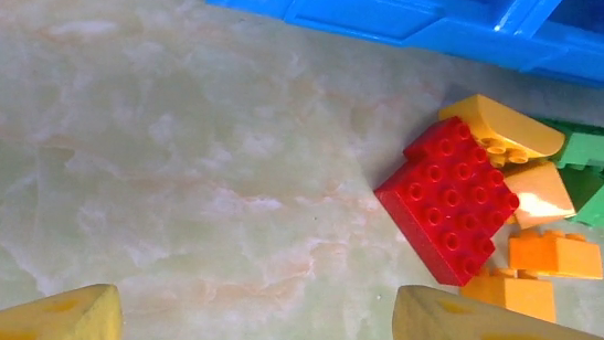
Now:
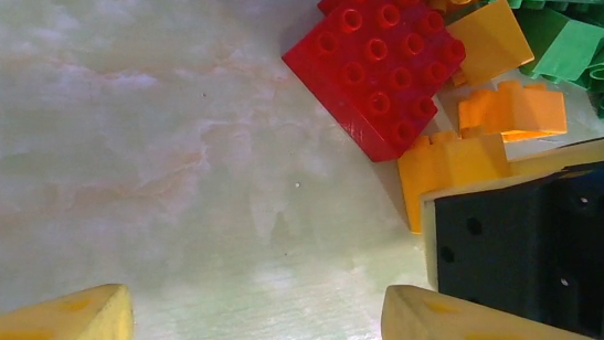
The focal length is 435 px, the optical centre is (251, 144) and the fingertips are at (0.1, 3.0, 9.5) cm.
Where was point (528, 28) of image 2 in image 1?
[570, 184]
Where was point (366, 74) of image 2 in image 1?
[443, 218]
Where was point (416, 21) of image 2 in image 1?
[483, 177]
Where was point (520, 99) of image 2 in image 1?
[563, 247]
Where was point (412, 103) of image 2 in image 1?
[477, 243]
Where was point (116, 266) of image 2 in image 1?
out of view
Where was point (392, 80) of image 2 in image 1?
[462, 223]
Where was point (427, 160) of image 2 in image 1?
[486, 287]
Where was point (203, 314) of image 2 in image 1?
out of view
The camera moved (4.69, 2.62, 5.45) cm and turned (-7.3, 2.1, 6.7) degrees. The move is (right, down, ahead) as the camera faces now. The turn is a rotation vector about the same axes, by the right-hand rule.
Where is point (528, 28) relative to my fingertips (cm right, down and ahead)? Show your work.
Match in image 1: (570, 184)
Lens distortion: small
Without the rotation = (570, 184) rotated by (7.3, -2.1, -6.7) degrees = (546, 93)
Parallax in y = 93 − 28 = 65 px
Pixels from centre = 93 − 144 = -51 px
Depth = (focal length × move down − pixels from centre × move ahead) / parallax = (435 × 2.62 − (-51) × 5.45) / 65 = (1139.7 − (-277.95)) / 65 = 1417.65 / 65 = 21.8 cm
Right of the camera = (x − centre x) × depth / focal length = (528 − 251) × 21.8 / 435 = 13.9 cm
Down from the camera = (y − centre y) × depth / focal length = (28 − 144) × 21.8 / 435 = -5.8 cm
From the fingertips = (right, down, depth) − fingertips = (13.9, -5.8, 21.8) − (0.1, 3.0, 9.5) = (13.8, -8.8, 12.3) cm
Between the fingers? no
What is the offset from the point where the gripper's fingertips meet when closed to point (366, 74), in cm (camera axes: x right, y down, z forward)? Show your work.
Match in image 1: (443, 218)
Lens distortion: small
Without the rotation = (443, 218) rotated by (7.3, -2.1, -6.7) degrees = (426, 140)
Parallax in y = 140 − 74 = 66 px
Pixels from centre = 140 − 144 = -4 px
Depth = (focal length × move down − pixels from centre × move ahead) / parallax = (435 × 2.62 − (-4) × 5.45) / 66 = (1139.7 − (-21.8)) / 66 = 1161.5 / 66 = 17.6 cm
Right of the camera = (x − centre x) × depth / focal length = (366 − 251) × 17.6 / 435 = 4.7 cm
Down from the camera = (y − centre y) × depth / focal length = (74 − 144) × 17.6 / 435 = -2.8 cm
From the fingertips = (right, down, depth) − fingertips = (4.7, -2.8, 17.6) − (0.1, 3.0, 9.5) = (4.6, -5.8, 8.1) cm
Between the fingers? no
